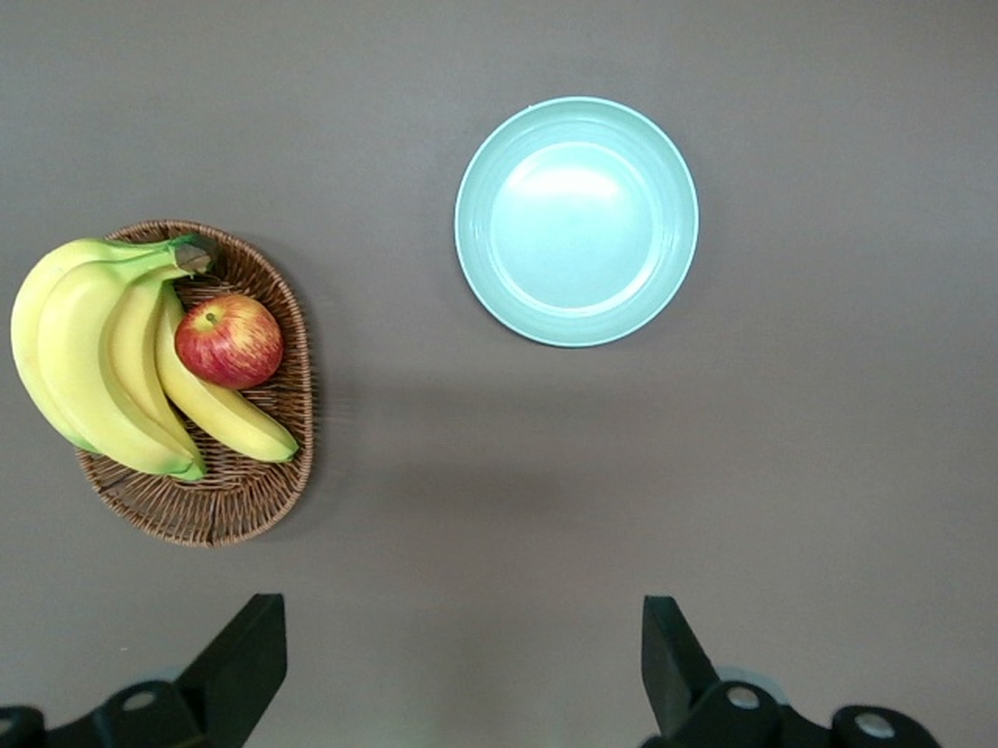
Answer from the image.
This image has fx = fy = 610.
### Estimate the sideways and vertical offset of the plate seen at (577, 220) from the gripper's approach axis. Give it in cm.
7.1 cm to the right, 16.6 cm up

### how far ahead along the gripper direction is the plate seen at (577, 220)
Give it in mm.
357 mm

